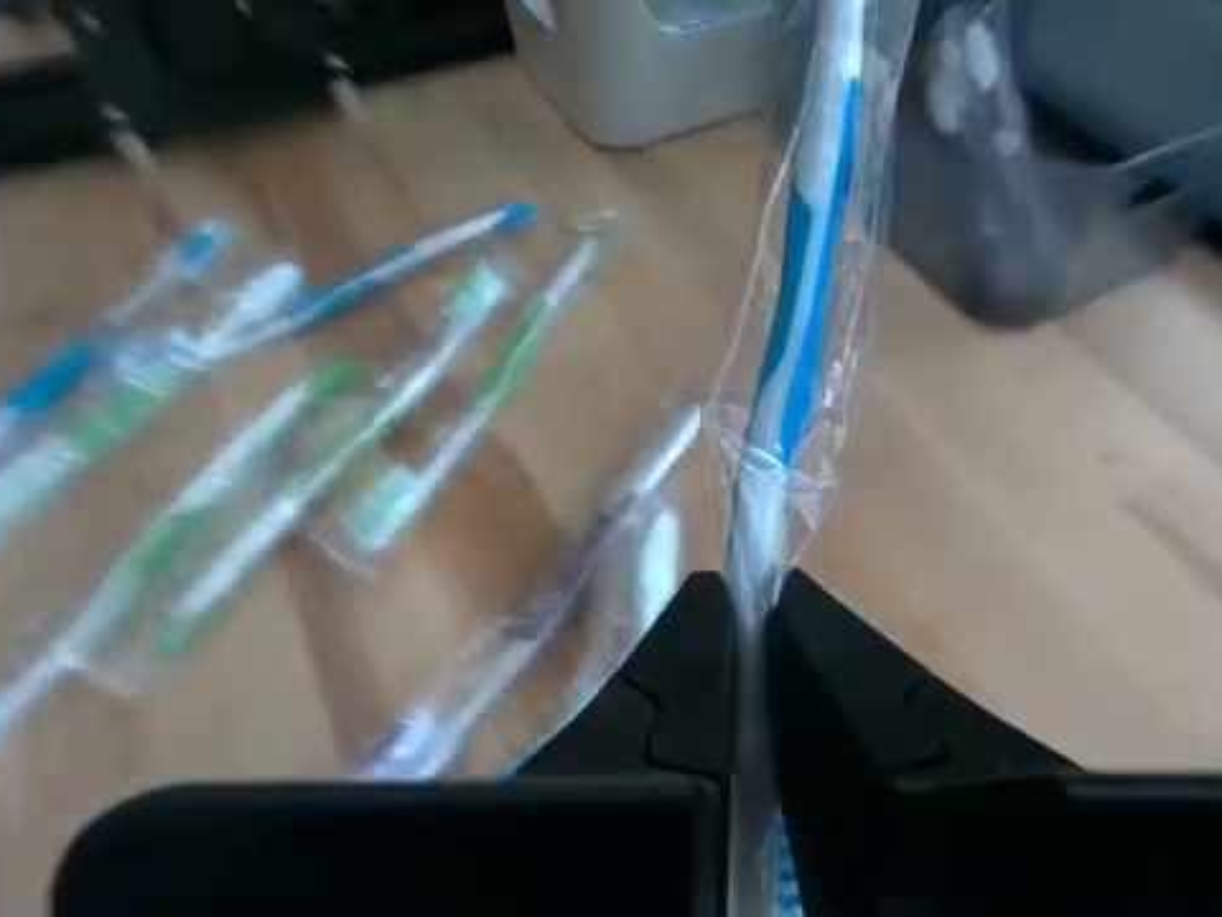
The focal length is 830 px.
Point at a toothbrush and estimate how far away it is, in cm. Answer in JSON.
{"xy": [474, 301], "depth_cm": 33.0}
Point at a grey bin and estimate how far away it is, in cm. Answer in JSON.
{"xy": [650, 67], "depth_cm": 38.4}
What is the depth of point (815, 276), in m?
0.115
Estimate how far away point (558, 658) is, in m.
0.248
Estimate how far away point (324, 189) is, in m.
0.396
